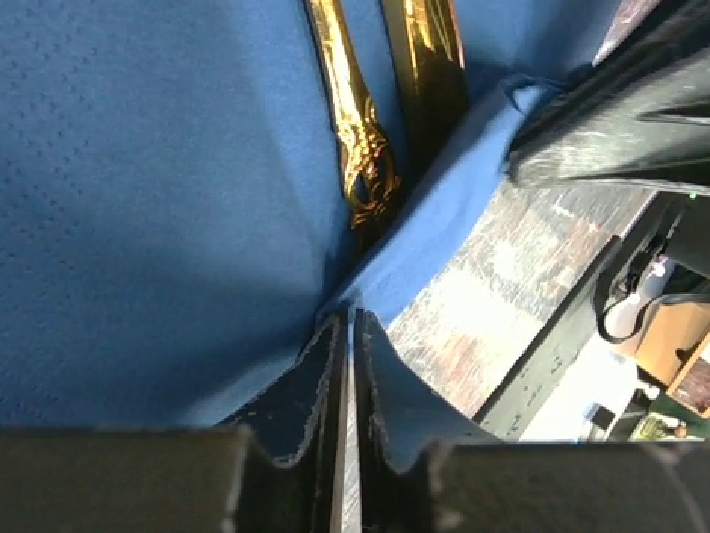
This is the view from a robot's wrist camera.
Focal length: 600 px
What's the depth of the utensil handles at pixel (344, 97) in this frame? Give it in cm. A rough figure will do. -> about 11 cm
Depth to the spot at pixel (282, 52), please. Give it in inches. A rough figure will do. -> about 4 in
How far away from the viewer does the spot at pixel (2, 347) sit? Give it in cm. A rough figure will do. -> about 8 cm
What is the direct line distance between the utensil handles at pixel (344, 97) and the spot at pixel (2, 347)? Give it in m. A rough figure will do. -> about 0.07 m
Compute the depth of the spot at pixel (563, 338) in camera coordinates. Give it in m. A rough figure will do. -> about 0.39 m
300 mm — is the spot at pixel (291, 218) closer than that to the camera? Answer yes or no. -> yes
